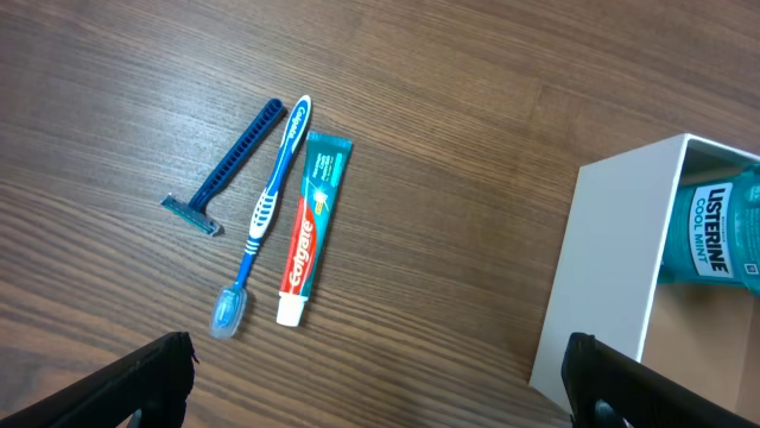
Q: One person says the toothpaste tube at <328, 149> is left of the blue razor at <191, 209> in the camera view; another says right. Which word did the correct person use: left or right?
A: right
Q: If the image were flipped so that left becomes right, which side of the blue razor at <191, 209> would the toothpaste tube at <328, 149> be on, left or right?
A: left
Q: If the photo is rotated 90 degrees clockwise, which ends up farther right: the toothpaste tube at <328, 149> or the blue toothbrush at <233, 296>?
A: the toothpaste tube
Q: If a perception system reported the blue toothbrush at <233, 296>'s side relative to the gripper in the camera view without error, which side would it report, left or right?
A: left
